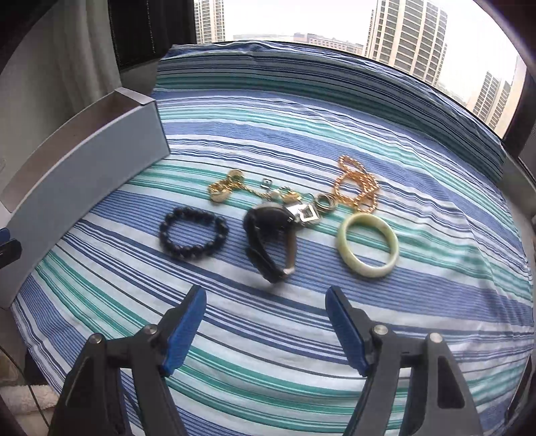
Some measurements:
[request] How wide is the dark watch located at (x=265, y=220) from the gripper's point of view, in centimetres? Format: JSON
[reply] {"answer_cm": 4.6}
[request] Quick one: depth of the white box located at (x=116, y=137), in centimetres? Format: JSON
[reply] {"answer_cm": 20.8}
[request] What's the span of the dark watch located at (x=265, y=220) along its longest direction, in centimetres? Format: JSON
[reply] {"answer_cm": 7.4}
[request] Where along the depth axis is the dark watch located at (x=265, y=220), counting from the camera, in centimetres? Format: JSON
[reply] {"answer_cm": 19.0}
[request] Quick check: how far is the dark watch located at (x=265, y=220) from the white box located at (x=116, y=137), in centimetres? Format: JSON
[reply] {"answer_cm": 23.9}
